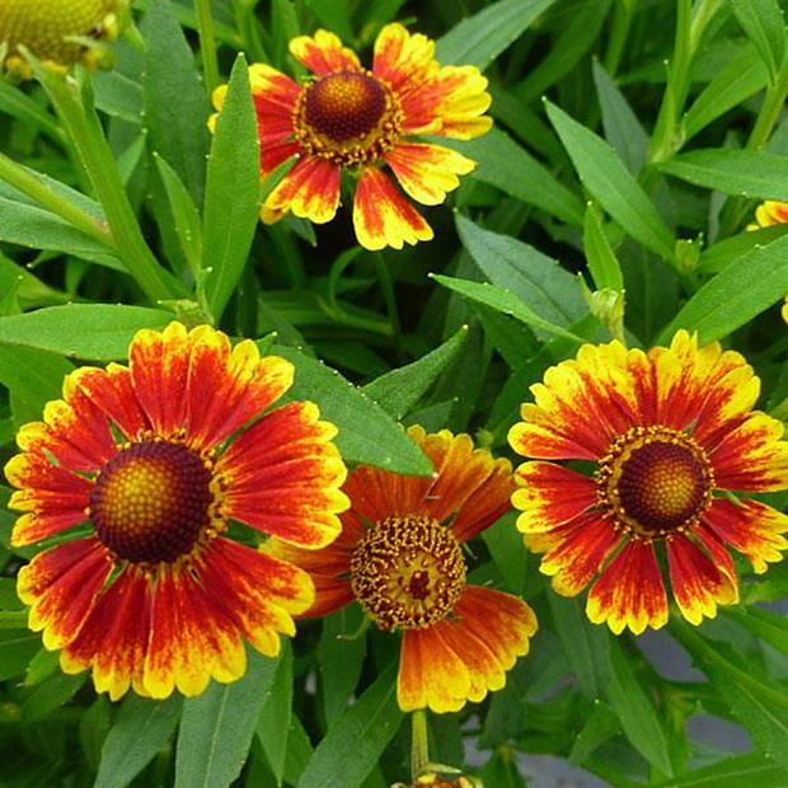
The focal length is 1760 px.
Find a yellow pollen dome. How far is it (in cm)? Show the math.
Location: (151, 502)
Edges: (106, 545), (198, 456)
Apparent span = √((198 - 106)² + (545 - 456)²) = 128 px
Actual span ≈ 1.9 cm
Depth = focal length × actual span / apparent span = 1760 × 1.9 / 128 = 26.1 cm
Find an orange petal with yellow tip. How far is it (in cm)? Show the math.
Location: (286, 477)
Edges: (271, 413), (303, 545)
Apparent span = √((303 - 271)² + (545 - 413)²) = 136 px
Actual span ≈ 2.0 cm
Depth = focal length × actual span / apparent span = 1760 × 2.0 / 136 = 25.9 cm
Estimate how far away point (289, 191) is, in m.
0.31
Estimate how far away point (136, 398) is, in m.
0.26
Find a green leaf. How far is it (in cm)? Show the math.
Location: (230, 192)
Edges: (217, 319), (243, 57)
Apparent span = √((243 - 217)² + (319 - 57)²) = 263 px
Actual span ≈ 4.2 cm
Depth = focal length × actual span / apparent span = 1760 × 4.2 / 263 = 28.1 cm
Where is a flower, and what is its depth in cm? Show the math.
Location: (426, 572)
Edges: (408, 430), (459, 707)
Apparent span = √((459 - 408)² + (707 - 430)²) = 282 px
Actual span ≈ 4.6 cm
Depth = focal length × actual span / apparent span = 1760 × 4.6 / 282 = 28.7 cm
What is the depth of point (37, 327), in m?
0.26
